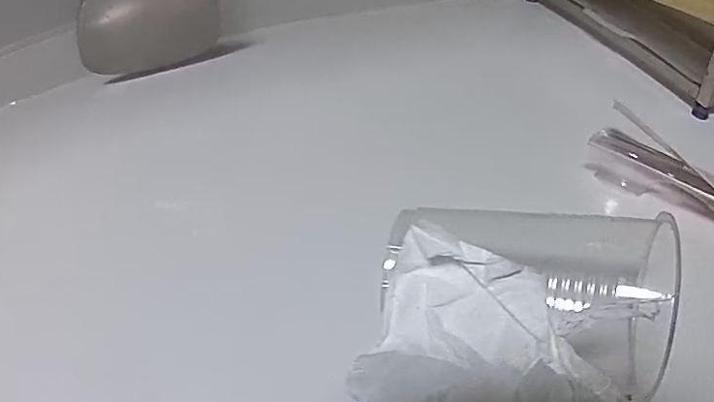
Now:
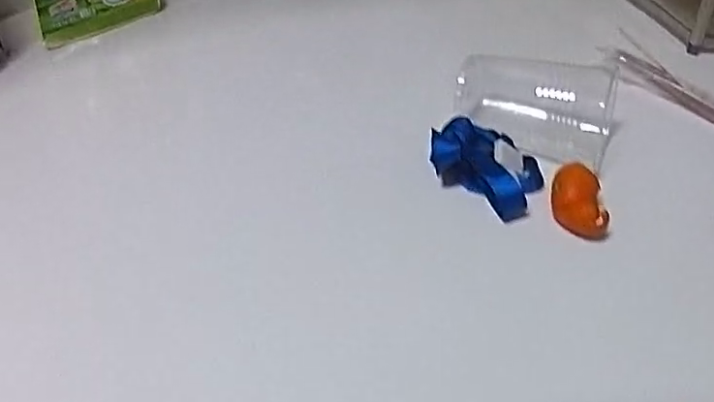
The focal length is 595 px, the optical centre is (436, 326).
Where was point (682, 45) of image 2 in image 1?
[686, 105]
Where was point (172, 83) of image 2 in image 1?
out of view
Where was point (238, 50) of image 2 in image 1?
[42, 205]
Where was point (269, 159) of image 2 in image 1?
out of view
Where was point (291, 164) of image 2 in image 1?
out of view
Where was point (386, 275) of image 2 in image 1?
out of view
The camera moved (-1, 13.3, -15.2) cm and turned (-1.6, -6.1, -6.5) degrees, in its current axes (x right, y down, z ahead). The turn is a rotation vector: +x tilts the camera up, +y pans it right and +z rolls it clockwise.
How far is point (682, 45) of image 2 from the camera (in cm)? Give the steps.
Match in image 1: (686, 105)
Lens distortion: too large to triangulate
Estimated depth ≈ 50.6 cm
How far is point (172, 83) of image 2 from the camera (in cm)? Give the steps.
Match in image 1: out of view, so can't triangulate
Estimated depth ≈ 40.1 cm
